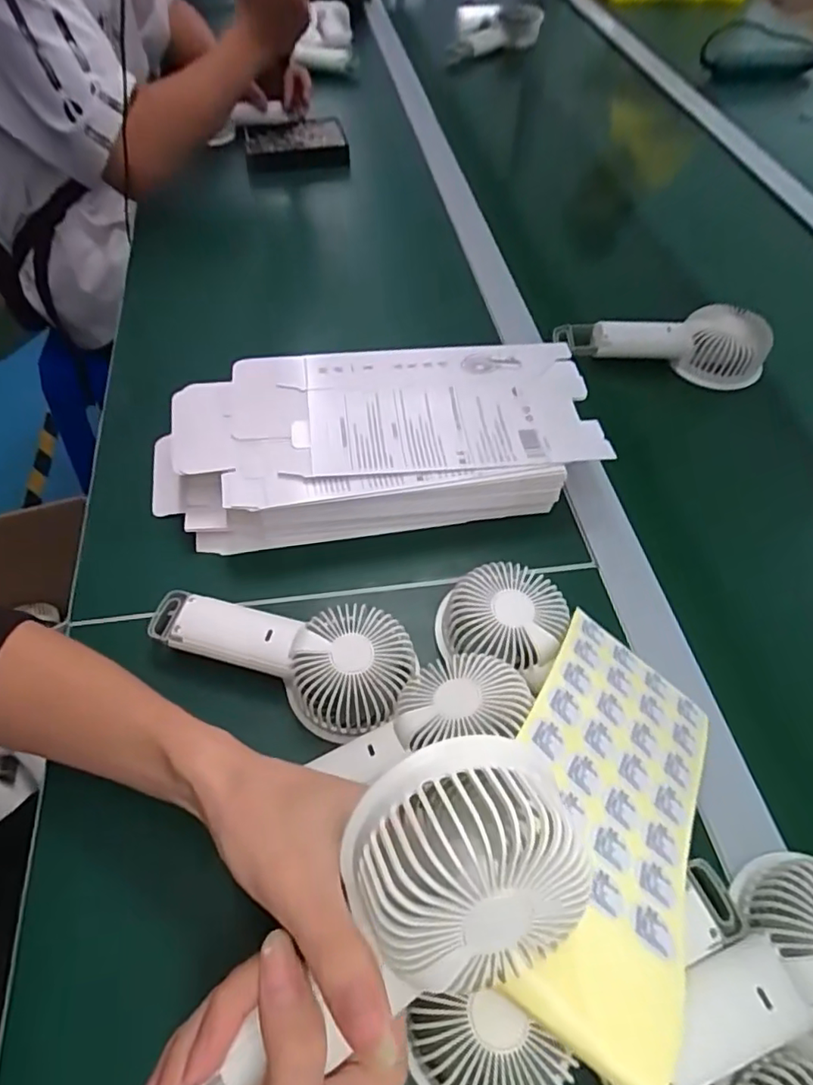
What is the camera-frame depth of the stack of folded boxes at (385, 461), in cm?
47.7
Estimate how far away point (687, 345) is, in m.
0.538
